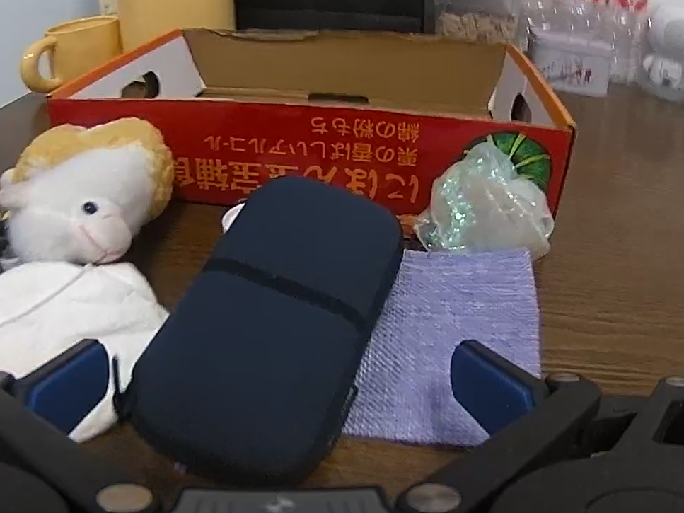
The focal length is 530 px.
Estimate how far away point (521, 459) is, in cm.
6.4
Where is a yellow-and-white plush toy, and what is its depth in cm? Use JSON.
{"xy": [76, 205], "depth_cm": 22.0}
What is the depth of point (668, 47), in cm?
54.5
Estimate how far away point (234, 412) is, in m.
0.160
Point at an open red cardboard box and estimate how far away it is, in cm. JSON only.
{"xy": [310, 152], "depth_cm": 29.4}
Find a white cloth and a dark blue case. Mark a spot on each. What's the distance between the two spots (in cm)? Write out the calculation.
White cloth: at (48, 325), depth ≈ 19.6 cm
Dark blue case: at (274, 332), depth ≈ 18.2 cm
Difference across the image ≈ 9.2 cm
Depth difference = 19.6 - 18.2 = 1.4 cm
Total distance = sqrt(difference across the image^2 + depth difference^2) = sqrt(9.2^2 + 1.4^2) = 9.3 cm
